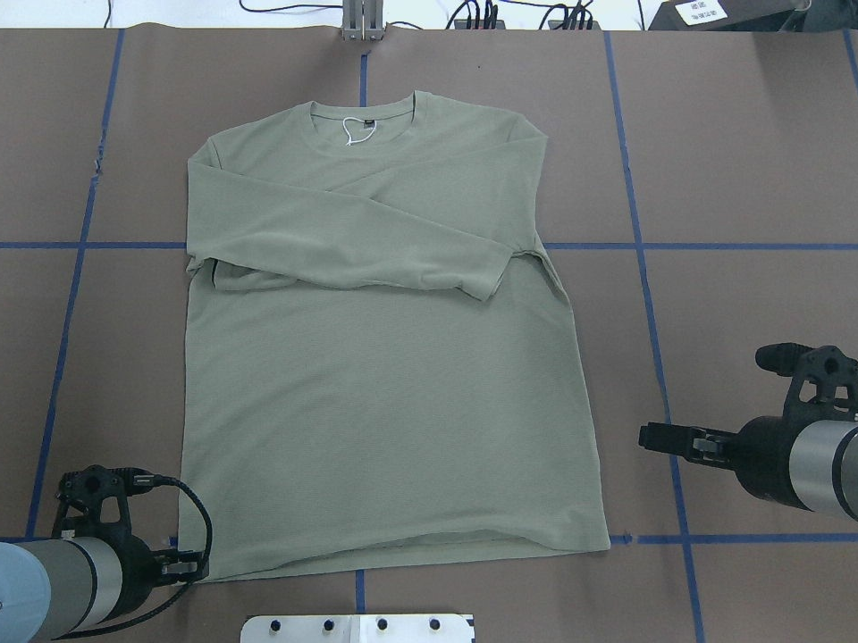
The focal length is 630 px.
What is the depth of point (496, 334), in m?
0.85
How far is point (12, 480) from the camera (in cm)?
77.8
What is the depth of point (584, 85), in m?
1.01
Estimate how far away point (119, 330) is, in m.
0.85
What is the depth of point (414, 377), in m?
0.83
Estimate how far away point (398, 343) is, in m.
0.85
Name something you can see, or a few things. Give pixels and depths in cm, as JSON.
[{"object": "black power adapter", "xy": [671, 14], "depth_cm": 111.5}, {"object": "aluminium frame post", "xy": [362, 19], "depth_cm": 99.0}]
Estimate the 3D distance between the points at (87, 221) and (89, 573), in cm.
56.4
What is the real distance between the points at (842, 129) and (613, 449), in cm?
65.9
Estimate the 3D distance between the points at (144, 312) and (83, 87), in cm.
40.6
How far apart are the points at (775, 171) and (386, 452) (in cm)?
72.9
